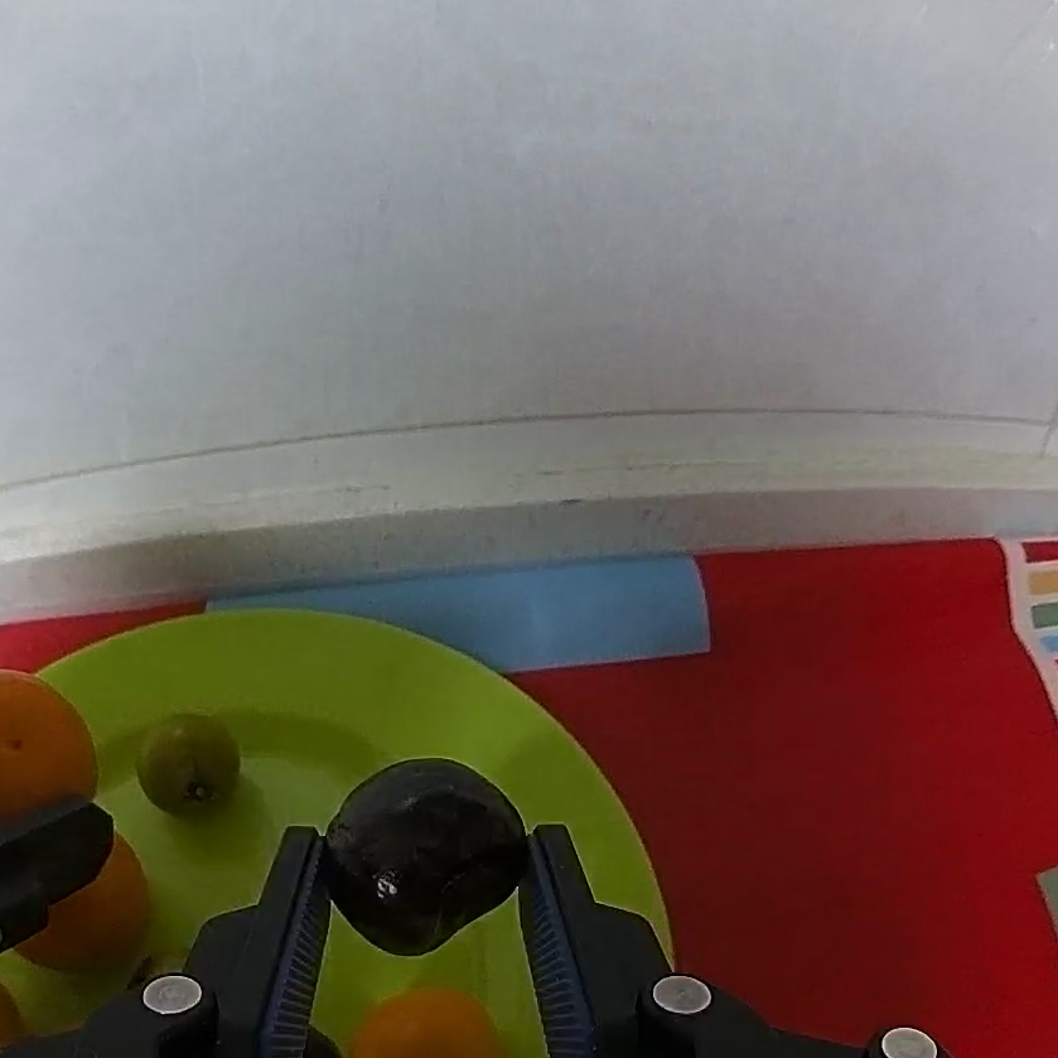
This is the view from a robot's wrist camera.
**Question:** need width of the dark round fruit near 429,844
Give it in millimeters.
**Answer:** 30 millimeters

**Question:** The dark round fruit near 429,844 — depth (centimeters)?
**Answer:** 11 centimeters

